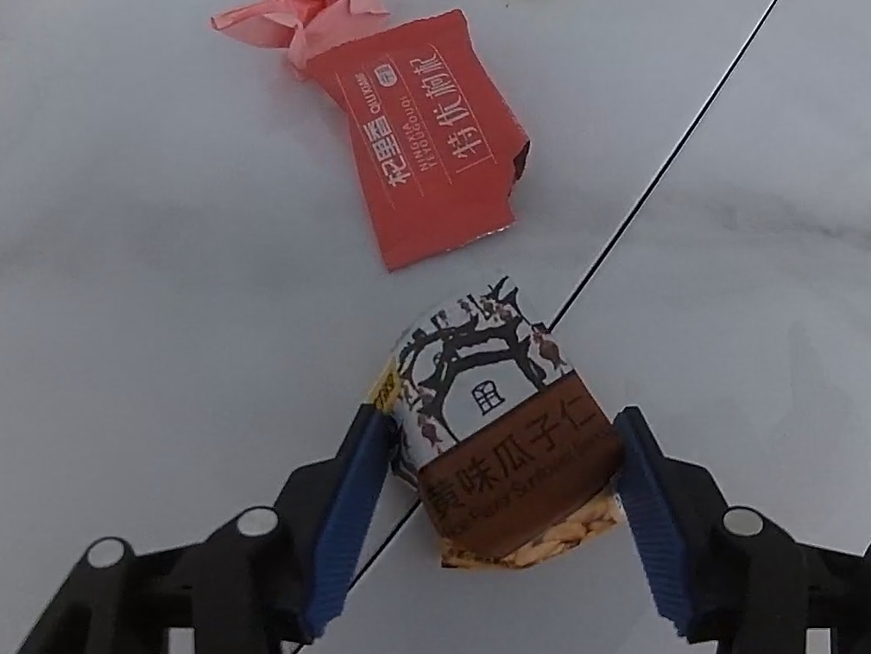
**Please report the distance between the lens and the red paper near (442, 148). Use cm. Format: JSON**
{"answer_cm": 14.8}

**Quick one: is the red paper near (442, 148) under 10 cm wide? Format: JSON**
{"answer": true}

